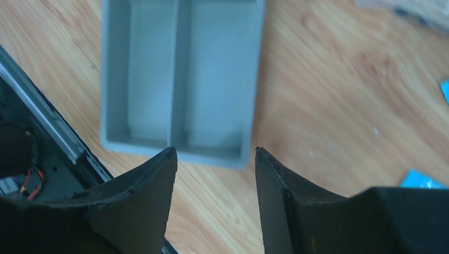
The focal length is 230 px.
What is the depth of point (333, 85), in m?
0.20
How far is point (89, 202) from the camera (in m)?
0.06
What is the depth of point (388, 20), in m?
0.19
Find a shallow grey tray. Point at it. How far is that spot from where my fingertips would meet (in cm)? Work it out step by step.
Where the fingertips would meet: at (213, 153), depth ~ 14.9 cm
Shallow grey tray: at (181, 46), depth ~ 21.5 cm
Forward = object depth - fingertip depth = 21.5 - 14.9 = 6.6 cm
Right of the fingertips ~ -3.2 cm
Down from the fingertips ~ -9.3 cm
Total distance = sqrt(forward**2 + right**2 + down**2) = sqrt(6.6**2 + (-3.2)**2 + (-9.3)**2) = 11.8 cm
